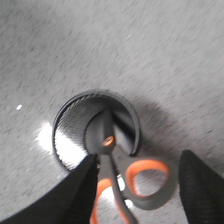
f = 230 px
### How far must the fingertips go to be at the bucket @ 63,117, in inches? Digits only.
5.8

